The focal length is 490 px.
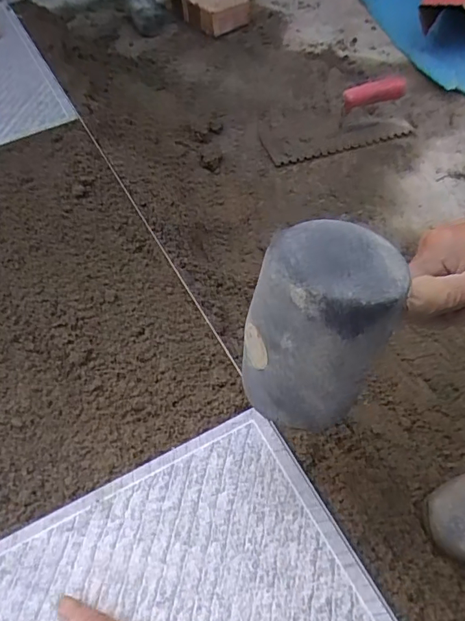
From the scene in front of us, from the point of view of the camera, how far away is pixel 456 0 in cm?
94.5

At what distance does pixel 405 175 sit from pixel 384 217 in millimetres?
122

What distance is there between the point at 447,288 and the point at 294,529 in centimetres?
23.4

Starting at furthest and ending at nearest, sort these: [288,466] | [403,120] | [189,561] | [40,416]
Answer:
[403,120]
[40,416]
[288,466]
[189,561]

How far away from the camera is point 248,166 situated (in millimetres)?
873

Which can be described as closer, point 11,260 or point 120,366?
point 120,366

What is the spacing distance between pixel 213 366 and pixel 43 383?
18.1 centimetres

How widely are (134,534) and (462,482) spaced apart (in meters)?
0.34

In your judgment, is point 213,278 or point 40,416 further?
point 213,278

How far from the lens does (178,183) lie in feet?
2.63

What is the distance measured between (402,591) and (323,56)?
3.468ft

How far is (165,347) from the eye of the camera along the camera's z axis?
1.753 feet

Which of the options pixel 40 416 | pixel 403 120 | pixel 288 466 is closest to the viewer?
pixel 288 466

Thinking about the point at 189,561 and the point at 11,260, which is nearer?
the point at 189,561

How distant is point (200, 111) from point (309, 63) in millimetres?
313

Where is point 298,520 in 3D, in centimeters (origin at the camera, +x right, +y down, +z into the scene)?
(5.6, 17.8, 41.8)

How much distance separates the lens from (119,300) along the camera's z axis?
58.2 centimetres

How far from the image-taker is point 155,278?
597mm

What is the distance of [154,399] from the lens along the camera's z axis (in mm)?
501

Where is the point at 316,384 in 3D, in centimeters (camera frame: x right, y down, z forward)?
(5.2, 4.5, 30.0)

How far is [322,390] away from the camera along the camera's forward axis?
30.4 cm

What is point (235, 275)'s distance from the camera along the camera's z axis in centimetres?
69.9

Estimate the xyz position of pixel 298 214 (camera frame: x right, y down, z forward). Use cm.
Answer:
(10.9, -16.1, 81.1)
